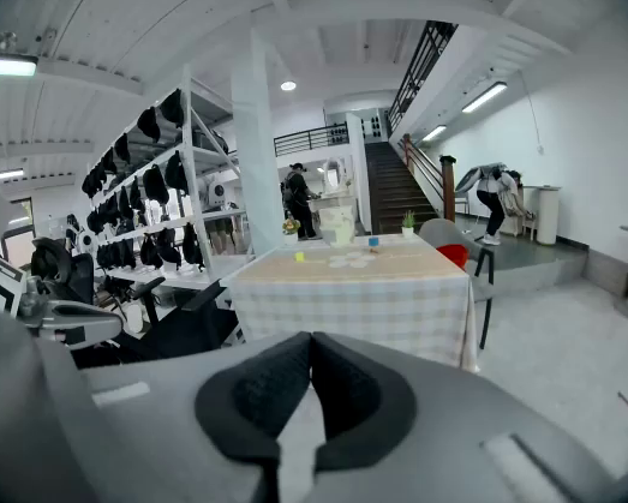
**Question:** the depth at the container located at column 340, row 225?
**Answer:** 87.9 centimeters

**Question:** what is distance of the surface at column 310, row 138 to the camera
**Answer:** 569.1 centimeters

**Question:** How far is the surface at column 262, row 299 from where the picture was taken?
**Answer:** 58.7 centimeters

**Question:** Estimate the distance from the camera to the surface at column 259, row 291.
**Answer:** 58.0 centimeters

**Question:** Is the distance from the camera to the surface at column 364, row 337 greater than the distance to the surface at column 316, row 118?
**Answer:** no

